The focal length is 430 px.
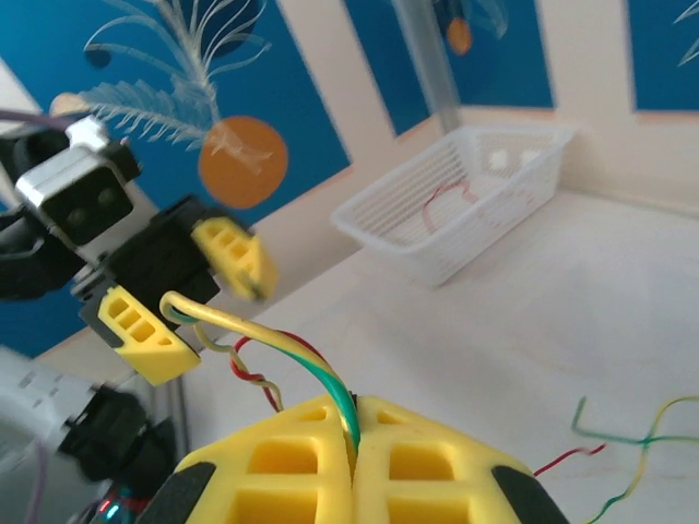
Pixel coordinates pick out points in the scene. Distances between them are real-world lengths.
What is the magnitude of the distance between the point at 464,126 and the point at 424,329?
511 millimetres

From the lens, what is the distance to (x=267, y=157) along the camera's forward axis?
0.786 m

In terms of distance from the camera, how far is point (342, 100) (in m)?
0.811

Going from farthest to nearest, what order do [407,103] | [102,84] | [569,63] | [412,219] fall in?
[407,103] → [412,219] → [102,84] → [569,63]

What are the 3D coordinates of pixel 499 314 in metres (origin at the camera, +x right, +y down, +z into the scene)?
(0.194, 0.067, 0.546)

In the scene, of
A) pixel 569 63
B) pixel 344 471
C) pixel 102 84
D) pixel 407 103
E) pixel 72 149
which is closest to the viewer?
pixel 344 471

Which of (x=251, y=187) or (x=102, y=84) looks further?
(x=251, y=187)

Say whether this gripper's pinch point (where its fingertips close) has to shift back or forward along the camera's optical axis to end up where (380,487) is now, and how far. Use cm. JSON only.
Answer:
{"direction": "back", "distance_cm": 3.5}

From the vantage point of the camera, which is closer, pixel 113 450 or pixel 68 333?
pixel 113 450

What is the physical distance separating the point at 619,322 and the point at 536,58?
0.415 meters

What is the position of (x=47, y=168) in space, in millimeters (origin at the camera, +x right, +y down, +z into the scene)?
(-153, -48, 216)

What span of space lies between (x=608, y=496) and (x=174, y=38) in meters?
0.797

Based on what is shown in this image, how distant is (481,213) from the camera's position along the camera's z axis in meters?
0.595

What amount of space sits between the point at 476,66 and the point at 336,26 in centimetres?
26.0

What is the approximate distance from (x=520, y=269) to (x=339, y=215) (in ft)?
1.038

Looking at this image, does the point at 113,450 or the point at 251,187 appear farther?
the point at 251,187

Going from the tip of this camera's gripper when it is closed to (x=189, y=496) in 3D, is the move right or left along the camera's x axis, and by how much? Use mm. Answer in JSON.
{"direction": "left", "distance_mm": 22}

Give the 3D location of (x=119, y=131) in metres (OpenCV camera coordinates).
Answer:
(-0.365, -0.209, 0.681)

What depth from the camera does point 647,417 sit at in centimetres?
37.4

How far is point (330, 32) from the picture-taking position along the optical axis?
2.501ft

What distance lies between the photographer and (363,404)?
8.5 centimetres

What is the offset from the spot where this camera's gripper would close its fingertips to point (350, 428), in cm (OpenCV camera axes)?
(-0.1, -0.5, -1.9)

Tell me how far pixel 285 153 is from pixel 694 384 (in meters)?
0.673

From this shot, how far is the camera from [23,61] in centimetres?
60.9

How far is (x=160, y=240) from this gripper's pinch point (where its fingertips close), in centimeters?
21.3

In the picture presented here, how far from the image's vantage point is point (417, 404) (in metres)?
0.488

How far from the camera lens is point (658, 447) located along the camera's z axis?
35.3 centimetres
